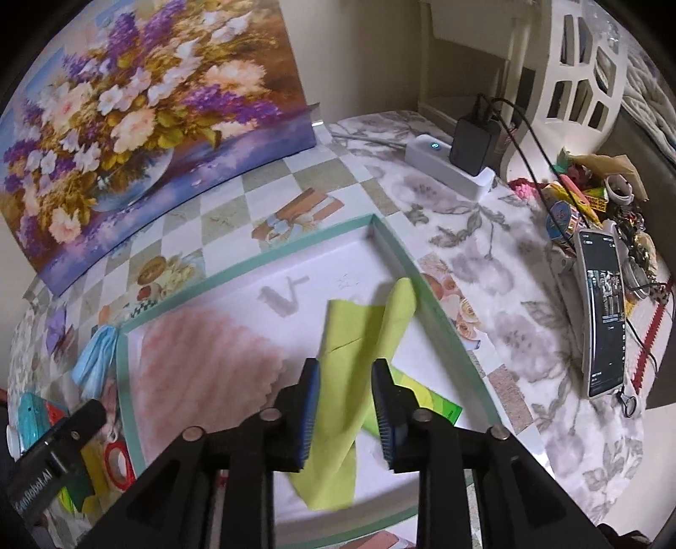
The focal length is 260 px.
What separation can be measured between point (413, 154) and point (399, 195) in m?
0.071

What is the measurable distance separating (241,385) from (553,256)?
344 mm

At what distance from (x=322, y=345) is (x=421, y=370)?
0.266ft

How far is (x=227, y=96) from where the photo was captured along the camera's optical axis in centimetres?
24.1

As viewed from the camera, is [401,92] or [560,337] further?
[401,92]

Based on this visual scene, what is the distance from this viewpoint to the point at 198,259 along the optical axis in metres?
0.260

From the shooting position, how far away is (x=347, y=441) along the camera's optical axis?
147 millimetres

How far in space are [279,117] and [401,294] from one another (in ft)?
0.966

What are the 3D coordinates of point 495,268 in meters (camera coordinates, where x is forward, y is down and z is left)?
(0.226, -0.029, -0.152)

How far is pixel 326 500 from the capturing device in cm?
14.0

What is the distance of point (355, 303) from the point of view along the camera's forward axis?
0.704ft

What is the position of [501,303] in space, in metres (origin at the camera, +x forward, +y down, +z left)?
(0.209, 0.006, -0.147)

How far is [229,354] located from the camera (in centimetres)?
18.3

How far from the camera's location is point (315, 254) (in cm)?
24.2

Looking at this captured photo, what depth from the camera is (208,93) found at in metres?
0.226

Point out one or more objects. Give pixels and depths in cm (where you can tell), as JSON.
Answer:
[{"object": "light blue cloth", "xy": [95, 359]}, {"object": "floral painting", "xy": [140, 106]}, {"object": "fluffy pink cloth", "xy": [203, 363], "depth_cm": 18.2}, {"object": "lime-green cloth", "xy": [363, 334], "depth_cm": 20.0}, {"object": "phone", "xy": [602, 313]}]

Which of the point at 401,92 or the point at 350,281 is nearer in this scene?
the point at 350,281
